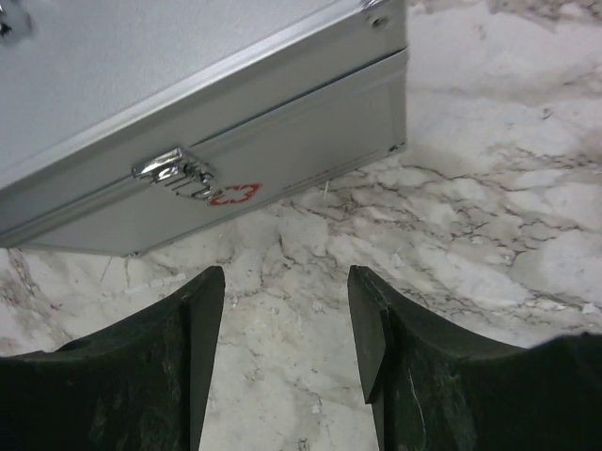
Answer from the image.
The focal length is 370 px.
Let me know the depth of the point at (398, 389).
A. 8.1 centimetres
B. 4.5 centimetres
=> A
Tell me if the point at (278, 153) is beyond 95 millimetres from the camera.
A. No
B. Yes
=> B
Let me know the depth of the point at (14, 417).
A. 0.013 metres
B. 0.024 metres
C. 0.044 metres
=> C
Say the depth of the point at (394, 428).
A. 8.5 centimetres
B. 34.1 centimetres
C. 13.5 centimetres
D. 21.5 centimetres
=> A
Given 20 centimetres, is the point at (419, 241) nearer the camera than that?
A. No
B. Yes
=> A
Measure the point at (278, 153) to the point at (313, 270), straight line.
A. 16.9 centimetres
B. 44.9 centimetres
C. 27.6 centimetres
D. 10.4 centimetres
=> D
